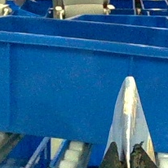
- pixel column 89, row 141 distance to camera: 54.4 cm
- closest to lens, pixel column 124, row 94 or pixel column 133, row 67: Pixel column 124, row 94
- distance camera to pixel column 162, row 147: 52.2 cm
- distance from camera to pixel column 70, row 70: 50.5 cm
